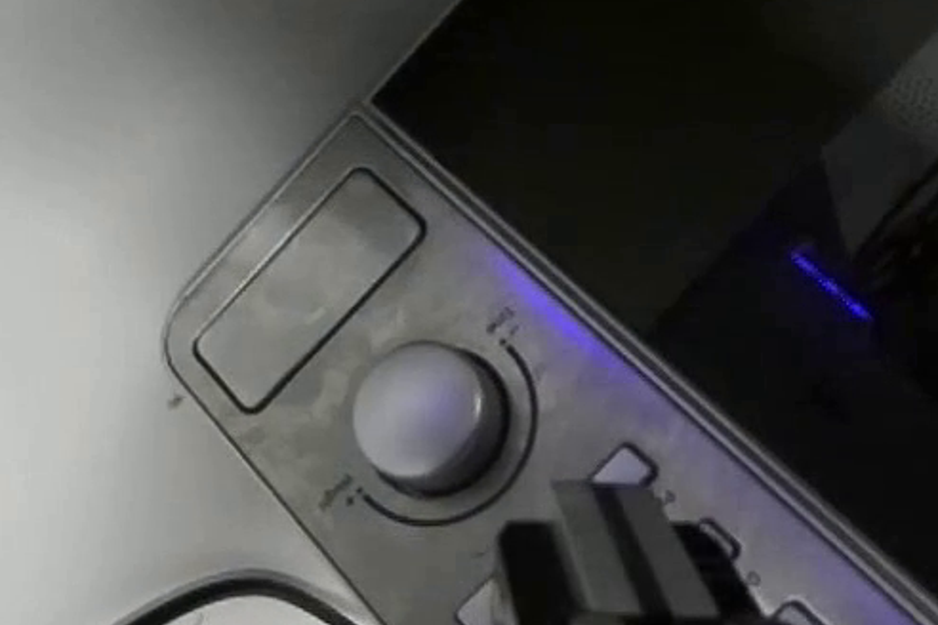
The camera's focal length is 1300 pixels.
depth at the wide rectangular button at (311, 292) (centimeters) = 29.9
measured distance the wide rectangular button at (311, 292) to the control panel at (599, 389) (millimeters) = 73
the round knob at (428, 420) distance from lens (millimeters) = 266
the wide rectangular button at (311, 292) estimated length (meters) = 0.059
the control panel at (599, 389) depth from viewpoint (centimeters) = 26.3
